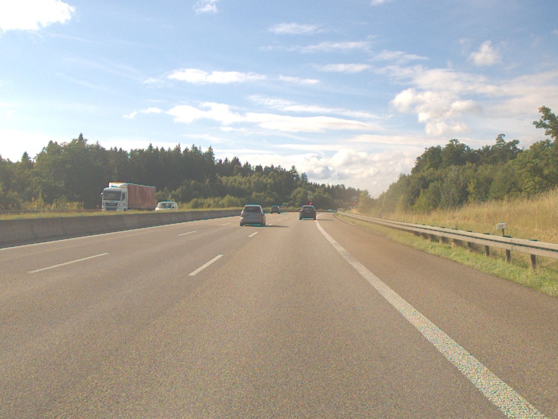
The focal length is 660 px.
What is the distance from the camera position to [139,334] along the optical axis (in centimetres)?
780

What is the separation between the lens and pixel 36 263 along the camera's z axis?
16647mm

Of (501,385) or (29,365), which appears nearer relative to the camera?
(501,385)

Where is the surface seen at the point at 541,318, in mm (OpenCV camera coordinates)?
(3626, 1432, 8927)

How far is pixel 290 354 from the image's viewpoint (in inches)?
263

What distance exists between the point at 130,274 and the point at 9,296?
12.4 feet

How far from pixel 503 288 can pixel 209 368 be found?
25.4 feet

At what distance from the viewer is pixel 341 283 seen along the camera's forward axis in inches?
509

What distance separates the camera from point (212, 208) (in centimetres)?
8009

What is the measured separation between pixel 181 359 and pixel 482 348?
10.6 ft

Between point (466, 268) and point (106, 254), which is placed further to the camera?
point (106, 254)

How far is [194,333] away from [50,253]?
13330 millimetres

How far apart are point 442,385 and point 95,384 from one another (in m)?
2.94

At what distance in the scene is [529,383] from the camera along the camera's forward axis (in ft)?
18.5

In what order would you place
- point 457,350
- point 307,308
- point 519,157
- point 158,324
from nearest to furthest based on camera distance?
point 457,350 < point 158,324 < point 307,308 < point 519,157

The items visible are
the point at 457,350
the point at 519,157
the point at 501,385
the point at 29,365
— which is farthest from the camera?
the point at 519,157

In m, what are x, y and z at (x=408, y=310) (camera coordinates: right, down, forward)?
(1.89, 1.40, 9.50)

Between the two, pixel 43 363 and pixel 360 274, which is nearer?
pixel 43 363

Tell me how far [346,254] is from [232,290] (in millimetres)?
9016

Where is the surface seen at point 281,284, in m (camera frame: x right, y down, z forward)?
(0.05, 1.38, 12.65)

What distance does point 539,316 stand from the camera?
910 centimetres

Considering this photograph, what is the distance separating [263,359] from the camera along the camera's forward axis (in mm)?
6532

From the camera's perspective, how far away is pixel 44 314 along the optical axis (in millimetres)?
9063
